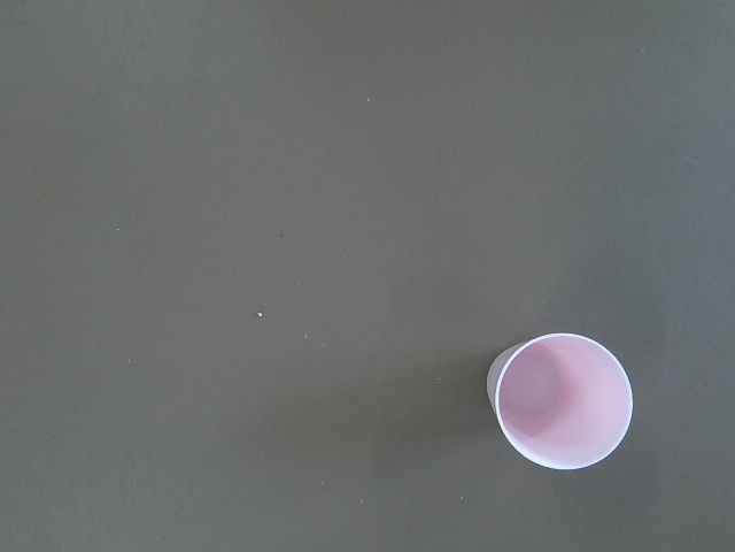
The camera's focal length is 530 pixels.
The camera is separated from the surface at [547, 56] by 0.405 m.
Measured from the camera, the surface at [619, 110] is 0.399 m away.
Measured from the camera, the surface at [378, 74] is 0.407 m away.
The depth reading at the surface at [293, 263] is 0.396 m.
